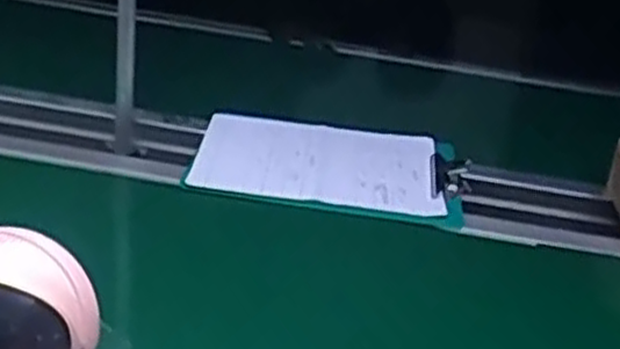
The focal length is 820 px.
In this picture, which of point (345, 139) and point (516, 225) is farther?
point (345, 139)

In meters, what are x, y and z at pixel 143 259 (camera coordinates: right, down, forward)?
(-0.226, 0.115, 1.131)

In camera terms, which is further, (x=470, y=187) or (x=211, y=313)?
(x=211, y=313)

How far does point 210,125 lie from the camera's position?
3.342ft

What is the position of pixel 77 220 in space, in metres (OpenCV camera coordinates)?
(-0.288, 0.057, 1.031)

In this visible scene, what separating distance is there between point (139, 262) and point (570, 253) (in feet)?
1.911

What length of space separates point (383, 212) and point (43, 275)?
1.847 feet

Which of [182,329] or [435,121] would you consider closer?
[182,329]

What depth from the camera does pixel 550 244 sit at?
2.792ft

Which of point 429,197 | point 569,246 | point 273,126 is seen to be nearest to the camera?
point 569,246

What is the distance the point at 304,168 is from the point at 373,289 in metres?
0.178

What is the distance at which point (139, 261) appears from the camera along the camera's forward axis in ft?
3.723

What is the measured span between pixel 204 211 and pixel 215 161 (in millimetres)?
169

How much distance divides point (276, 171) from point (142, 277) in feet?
1.055

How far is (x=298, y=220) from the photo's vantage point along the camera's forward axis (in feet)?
3.333

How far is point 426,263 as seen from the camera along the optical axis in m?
0.927

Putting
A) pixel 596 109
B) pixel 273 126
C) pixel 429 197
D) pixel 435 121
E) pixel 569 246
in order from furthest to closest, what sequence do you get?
pixel 435 121 → pixel 596 109 → pixel 273 126 → pixel 429 197 → pixel 569 246

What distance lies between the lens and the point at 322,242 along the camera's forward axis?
1008 millimetres

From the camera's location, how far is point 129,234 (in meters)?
1.127

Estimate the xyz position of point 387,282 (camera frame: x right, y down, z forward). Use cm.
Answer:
(9.2, 12.9, 98.2)

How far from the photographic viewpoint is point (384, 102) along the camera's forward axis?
172.2 centimetres

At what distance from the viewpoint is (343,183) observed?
91.6cm

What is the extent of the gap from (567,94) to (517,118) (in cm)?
22.8
